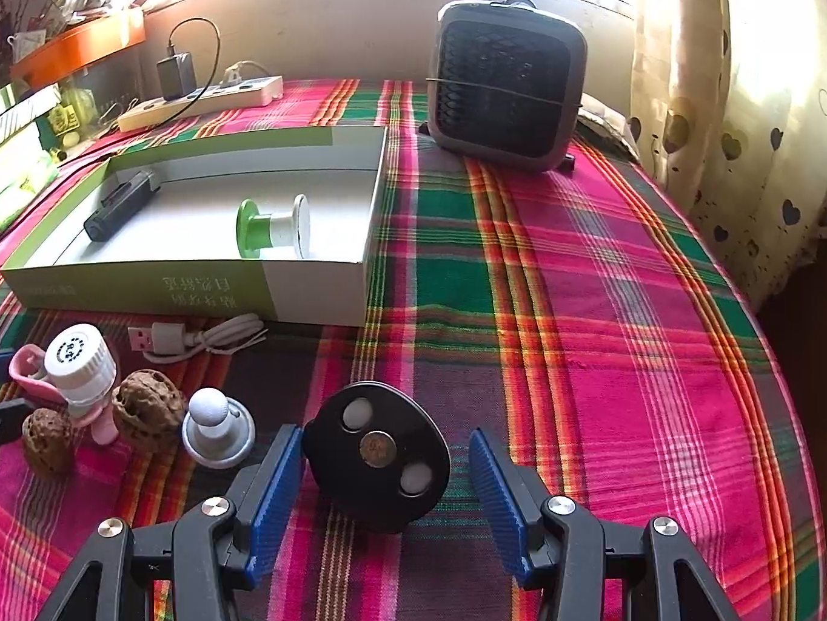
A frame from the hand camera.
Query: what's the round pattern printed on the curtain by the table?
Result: it's mostly hearts, not circles
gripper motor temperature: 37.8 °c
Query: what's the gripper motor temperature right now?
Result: 37.8 °c
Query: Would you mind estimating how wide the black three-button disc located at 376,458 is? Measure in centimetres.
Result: 5
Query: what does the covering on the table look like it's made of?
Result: woven fabric
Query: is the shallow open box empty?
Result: no, there are things in it
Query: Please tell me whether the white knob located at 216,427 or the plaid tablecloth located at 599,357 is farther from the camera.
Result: plaid tablecloth
